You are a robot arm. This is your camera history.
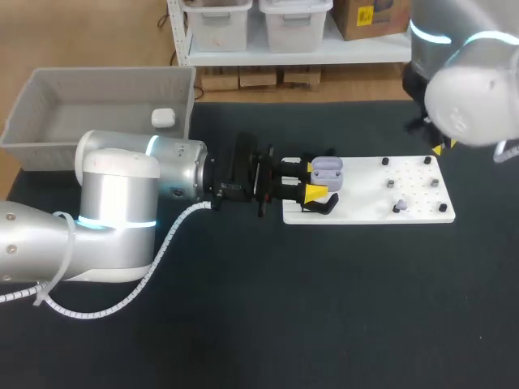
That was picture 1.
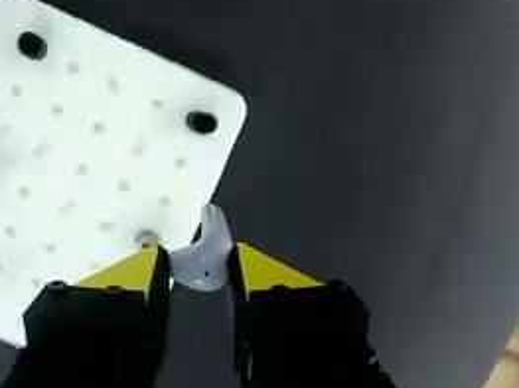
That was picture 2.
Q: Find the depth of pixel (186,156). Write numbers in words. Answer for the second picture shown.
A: seven inches
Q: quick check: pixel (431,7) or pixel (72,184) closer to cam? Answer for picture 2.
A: pixel (72,184)
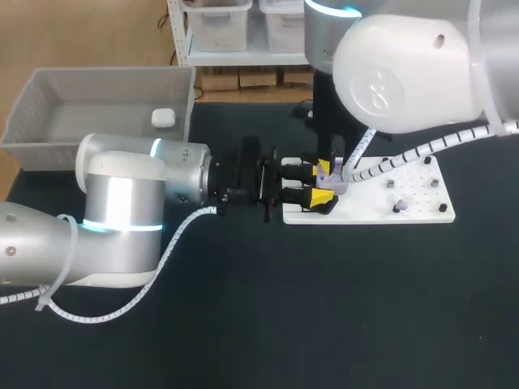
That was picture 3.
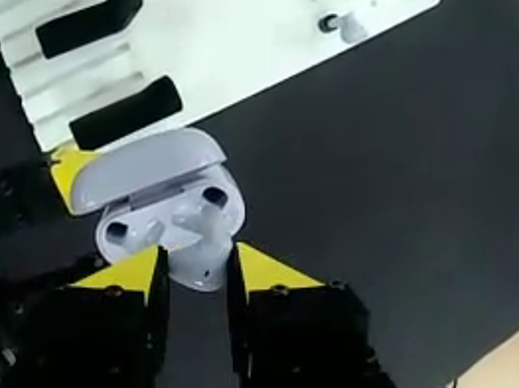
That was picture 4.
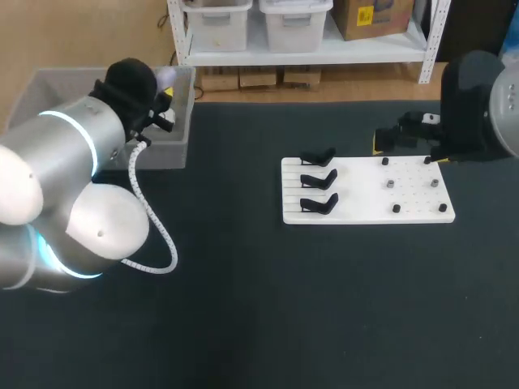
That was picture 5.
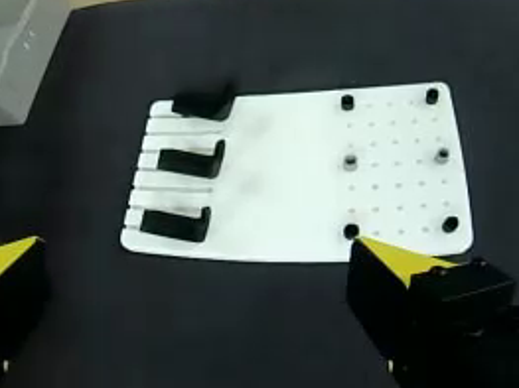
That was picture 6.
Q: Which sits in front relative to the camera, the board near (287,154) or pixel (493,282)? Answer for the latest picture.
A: pixel (493,282)
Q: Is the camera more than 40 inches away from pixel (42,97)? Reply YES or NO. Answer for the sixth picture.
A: NO
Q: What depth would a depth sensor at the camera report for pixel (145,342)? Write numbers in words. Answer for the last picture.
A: thirteen inches
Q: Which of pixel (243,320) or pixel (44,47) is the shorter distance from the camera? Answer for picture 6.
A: pixel (243,320)
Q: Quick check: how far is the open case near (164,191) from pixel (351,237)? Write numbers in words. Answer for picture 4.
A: eight inches
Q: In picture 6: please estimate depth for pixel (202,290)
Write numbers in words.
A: thirteen inches
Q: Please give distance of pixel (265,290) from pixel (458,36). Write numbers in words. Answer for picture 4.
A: eleven inches
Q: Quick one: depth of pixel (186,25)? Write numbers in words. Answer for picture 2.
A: seven inches
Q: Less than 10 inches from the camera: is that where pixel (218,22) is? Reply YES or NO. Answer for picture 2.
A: YES
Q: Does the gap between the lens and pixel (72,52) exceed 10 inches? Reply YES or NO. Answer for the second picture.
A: NO
